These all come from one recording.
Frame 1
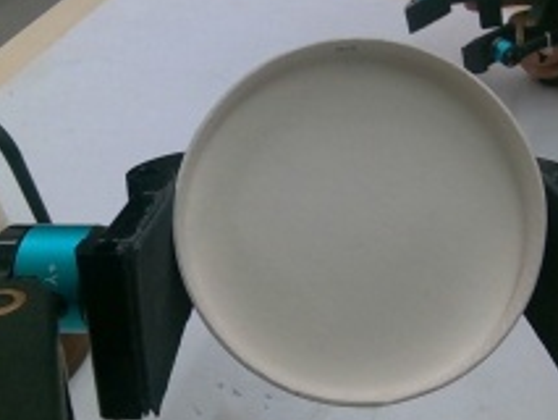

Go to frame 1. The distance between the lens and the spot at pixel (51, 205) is 39cm.
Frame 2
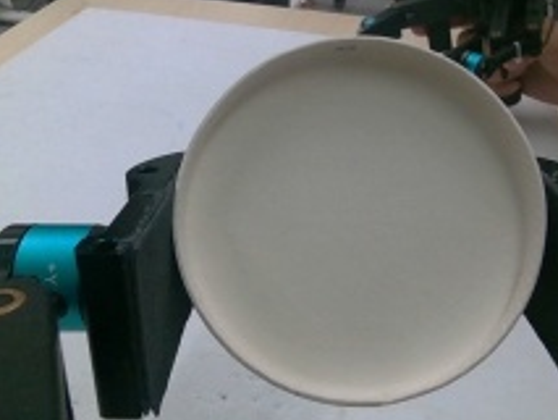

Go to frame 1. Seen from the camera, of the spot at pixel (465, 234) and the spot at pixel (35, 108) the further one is the spot at pixel (35, 108).
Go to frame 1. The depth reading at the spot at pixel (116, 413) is 8cm.
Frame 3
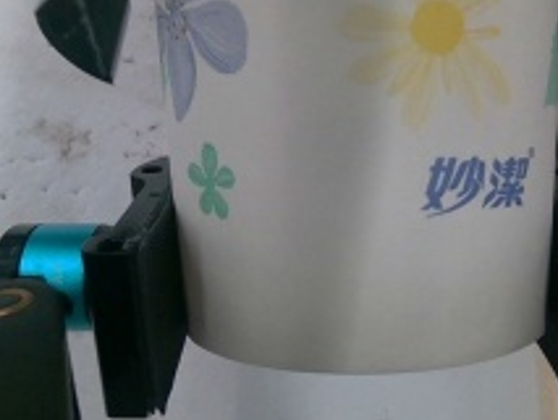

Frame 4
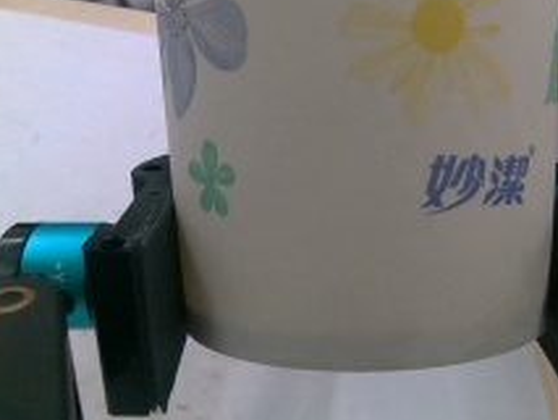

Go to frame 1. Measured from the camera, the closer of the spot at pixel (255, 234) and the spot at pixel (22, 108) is the spot at pixel (255, 234).
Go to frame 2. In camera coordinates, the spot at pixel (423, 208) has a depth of 9cm.
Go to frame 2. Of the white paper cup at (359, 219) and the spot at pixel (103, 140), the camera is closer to the white paper cup at (359, 219).
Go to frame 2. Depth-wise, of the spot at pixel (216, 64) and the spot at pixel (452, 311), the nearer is the spot at pixel (452, 311).
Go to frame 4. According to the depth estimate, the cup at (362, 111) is 7cm from the camera.
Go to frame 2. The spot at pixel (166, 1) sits 71cm from the camera.
